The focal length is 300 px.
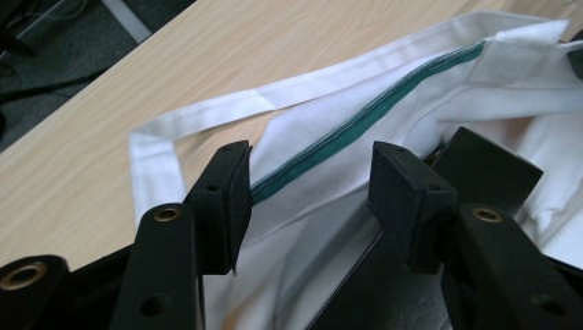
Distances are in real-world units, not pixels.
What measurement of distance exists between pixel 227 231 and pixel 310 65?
0.753 feet

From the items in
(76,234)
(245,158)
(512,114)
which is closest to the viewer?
(245,158)

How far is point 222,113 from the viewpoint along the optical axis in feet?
0.852

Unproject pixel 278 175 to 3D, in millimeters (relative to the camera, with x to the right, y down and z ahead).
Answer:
(-6, 5, 134)

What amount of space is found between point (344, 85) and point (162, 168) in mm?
172

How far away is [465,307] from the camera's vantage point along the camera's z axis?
0.066 m

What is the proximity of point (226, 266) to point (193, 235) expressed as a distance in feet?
0.071

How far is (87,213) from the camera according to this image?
259 mm

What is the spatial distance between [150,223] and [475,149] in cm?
17.3

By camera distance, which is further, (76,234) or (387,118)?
(76,234)

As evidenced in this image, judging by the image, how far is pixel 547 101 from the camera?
0.538 feet

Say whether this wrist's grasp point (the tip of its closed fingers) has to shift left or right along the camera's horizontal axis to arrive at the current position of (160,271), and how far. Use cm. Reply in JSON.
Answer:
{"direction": "left", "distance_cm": 3.4}

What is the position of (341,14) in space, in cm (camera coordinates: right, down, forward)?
(5.0, -14.9, 29.4)

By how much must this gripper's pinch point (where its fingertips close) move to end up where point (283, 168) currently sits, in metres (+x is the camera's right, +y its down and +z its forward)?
(-0.013, 0.000, 0.024)

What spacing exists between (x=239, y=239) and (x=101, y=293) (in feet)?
0.124

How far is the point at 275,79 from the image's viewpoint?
279 mm

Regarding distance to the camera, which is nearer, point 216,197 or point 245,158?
point 216,197

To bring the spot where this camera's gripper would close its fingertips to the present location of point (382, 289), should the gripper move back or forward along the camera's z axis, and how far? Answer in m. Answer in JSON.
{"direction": "forward", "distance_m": 0.041}

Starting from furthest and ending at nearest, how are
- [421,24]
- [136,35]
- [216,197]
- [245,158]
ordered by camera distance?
[136,35] → [421,24] → [245,158] → [216,197]

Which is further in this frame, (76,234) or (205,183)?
(76,234)

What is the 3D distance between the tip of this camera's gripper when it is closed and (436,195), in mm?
45

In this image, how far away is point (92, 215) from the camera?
0.845 ft

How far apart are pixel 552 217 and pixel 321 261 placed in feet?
0.473

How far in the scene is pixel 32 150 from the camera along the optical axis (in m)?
0.294

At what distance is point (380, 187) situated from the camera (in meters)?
0.102

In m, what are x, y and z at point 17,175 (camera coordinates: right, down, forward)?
(-0.265, 0.010, 0.286)

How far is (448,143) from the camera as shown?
174 mm
